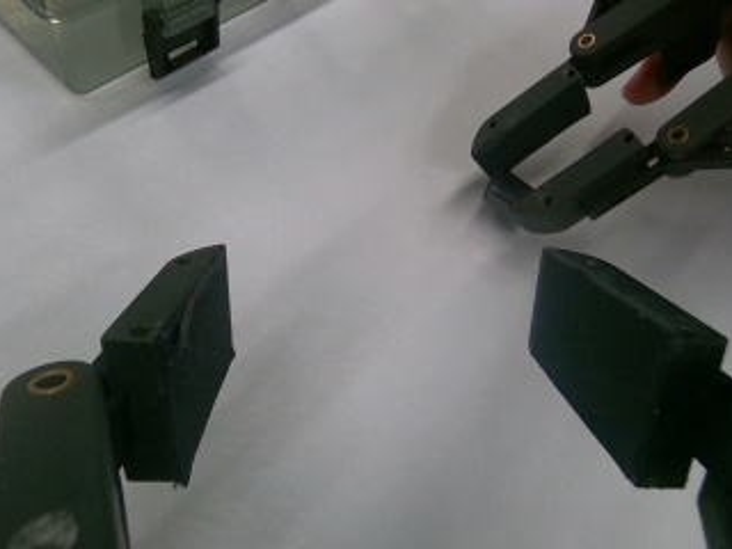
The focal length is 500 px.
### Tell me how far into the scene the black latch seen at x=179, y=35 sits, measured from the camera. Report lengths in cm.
~15.4 cm.

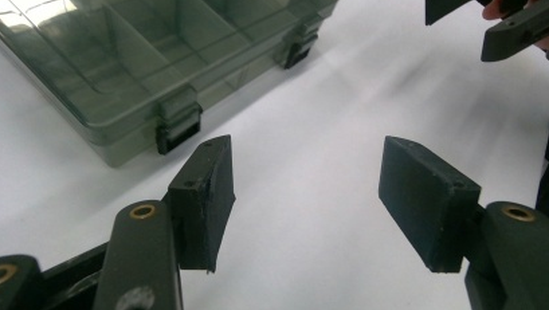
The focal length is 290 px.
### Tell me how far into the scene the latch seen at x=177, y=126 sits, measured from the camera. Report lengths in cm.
~15.0 cm.

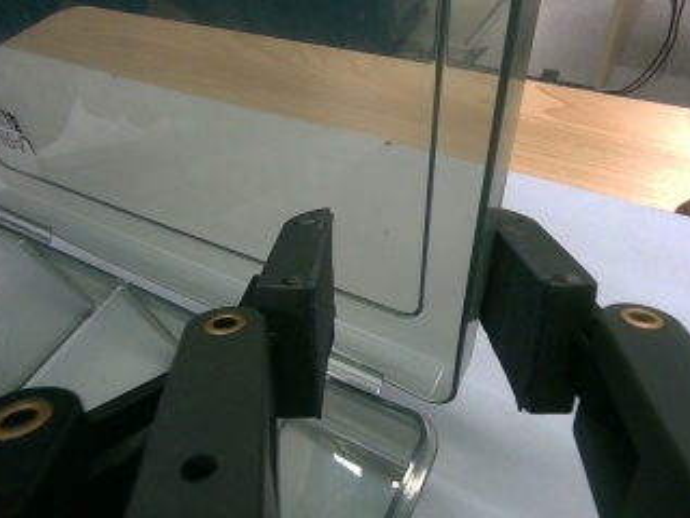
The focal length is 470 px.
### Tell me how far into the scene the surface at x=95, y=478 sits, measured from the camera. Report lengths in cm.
~6.2 cm.

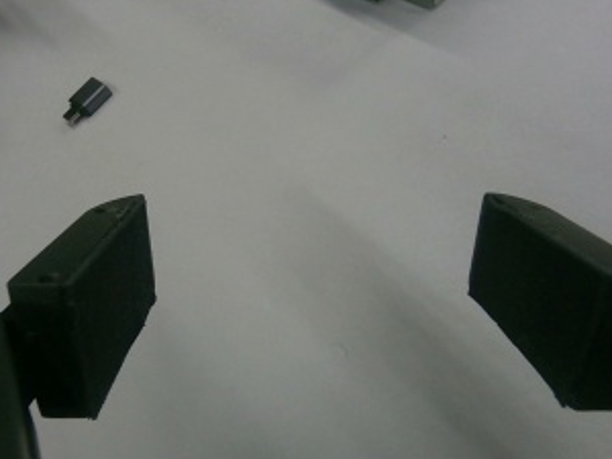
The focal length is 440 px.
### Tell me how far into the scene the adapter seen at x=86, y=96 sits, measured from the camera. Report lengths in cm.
~21.7 cm.

